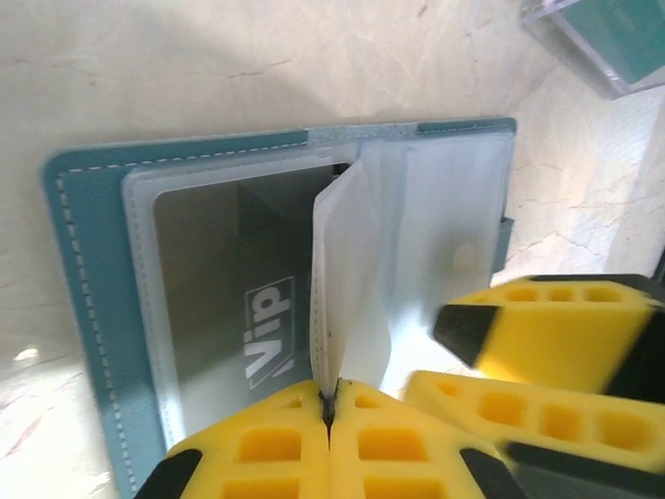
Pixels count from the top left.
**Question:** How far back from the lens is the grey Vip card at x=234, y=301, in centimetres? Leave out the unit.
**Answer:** 10.4

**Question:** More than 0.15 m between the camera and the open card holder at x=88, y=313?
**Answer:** No.

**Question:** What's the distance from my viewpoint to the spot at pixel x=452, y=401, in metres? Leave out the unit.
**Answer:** 0.099

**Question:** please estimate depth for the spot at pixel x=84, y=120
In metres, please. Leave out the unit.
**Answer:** 0.076

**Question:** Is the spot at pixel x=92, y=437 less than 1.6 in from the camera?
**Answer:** No.

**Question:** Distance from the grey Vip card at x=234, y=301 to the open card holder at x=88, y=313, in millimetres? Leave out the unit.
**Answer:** 32

